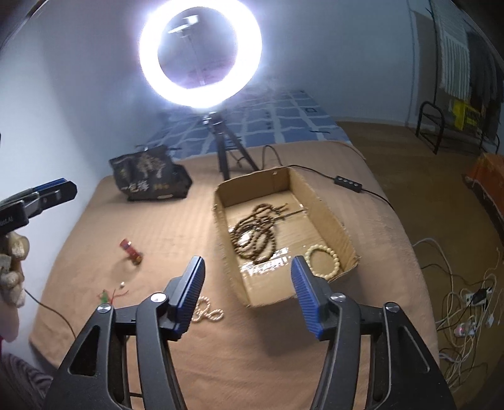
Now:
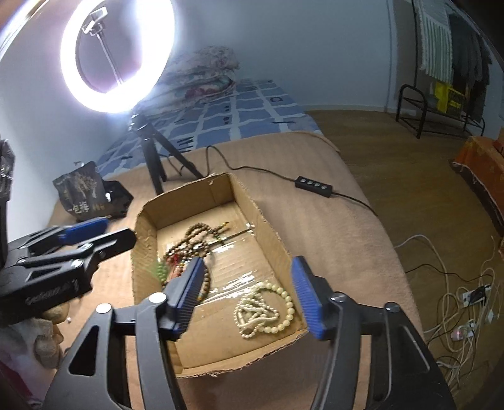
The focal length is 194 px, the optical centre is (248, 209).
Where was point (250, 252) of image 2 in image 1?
[304, 225]
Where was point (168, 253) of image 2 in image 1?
[239, 224]
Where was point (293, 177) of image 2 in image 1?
[332, 176]
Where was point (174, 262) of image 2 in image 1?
[244, 231]
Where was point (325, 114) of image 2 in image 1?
[350, 126]
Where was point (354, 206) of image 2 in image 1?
[377, 200]
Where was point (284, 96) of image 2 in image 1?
[317, 108]
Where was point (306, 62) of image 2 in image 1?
[335, 76]
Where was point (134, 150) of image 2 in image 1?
[182, 143]
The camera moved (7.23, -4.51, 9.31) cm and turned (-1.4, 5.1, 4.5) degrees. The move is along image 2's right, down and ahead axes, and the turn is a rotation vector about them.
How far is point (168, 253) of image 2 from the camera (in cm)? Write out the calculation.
Same point in image 1: (239, 224)
Lens distortion: too large to triangulate
Depth by eye ≈ 26.9 cm
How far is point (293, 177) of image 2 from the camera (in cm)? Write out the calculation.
Same point in image 1: (332, 176)
Lens distortion: too large to triangulate
Depth by eye ≈ 36.5 cm
